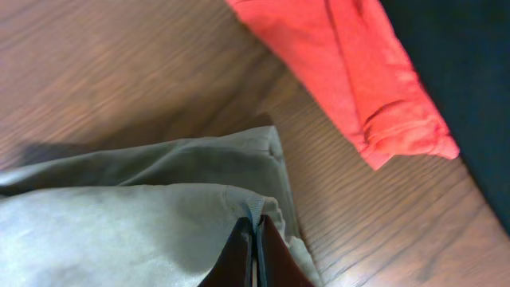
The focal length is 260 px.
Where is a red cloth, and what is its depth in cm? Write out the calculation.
Location: (330, 37)
Edges: (316, 100), (393, 32)
Apparent span = sqrt((393 - 316)^2 + (100 - 32)^2) = 103 px
Actual span ≈ 8.1 cm
Depth = focal length * actual span / apparent span = 260 * 8.1 / 103 = 20.4 cm
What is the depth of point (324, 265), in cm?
20.9
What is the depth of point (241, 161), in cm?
21.5
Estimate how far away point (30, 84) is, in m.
0.258
